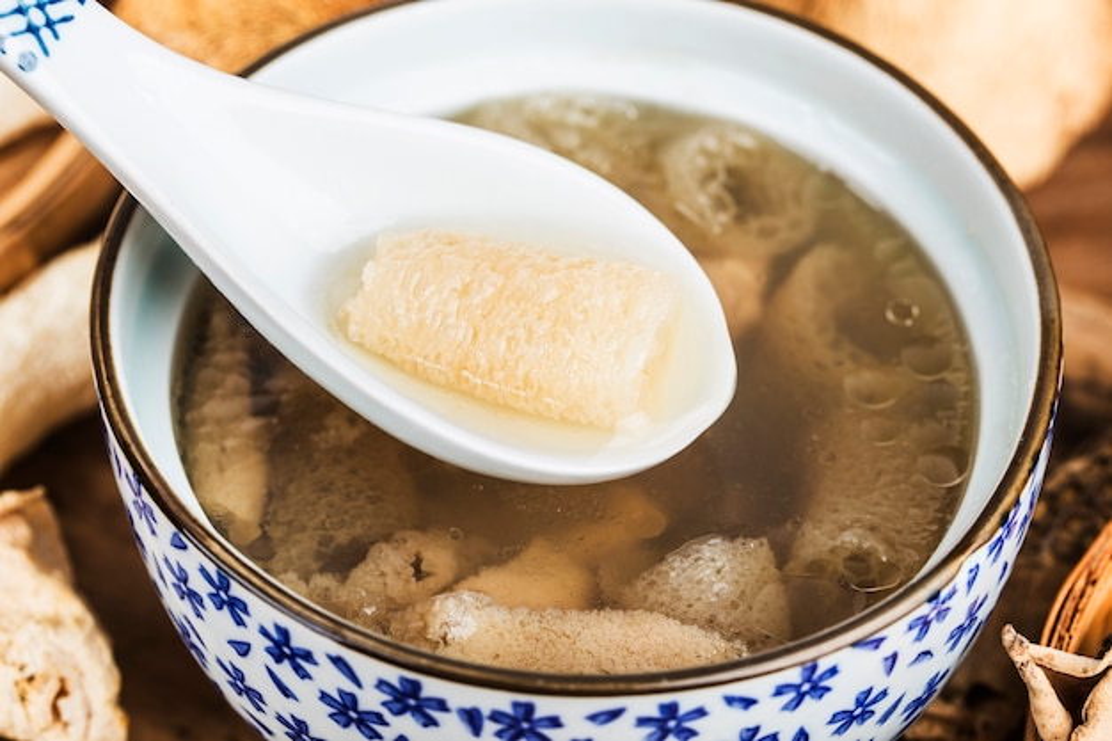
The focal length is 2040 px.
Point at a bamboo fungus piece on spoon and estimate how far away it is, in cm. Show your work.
Location: (517, 324)
Edges: (357, 292), (663, 352)
Size in pixels = sqrt((663 - 357)^2 + (352 - 292)^2) = 312 px
Actual size: about 3.2 cm
Distance from the camera = focal length * actual size / size in pixels = 2040 * 3.2 / 312 = 20.9 cm
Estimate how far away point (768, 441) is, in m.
0.217
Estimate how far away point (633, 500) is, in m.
0.212
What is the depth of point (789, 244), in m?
0.239
